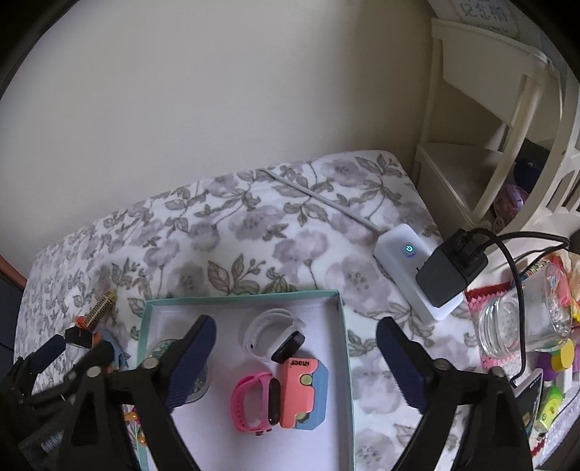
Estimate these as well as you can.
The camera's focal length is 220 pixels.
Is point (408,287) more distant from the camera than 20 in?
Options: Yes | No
No
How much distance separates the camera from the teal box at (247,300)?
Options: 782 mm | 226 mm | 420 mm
226 mm
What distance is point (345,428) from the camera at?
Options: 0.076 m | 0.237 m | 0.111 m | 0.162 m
0.162 m
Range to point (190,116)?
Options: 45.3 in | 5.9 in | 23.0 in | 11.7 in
11.7 in
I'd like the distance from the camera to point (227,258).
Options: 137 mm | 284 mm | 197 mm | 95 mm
284 mm
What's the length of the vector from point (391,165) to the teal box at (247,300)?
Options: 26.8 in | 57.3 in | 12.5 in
12.5 in
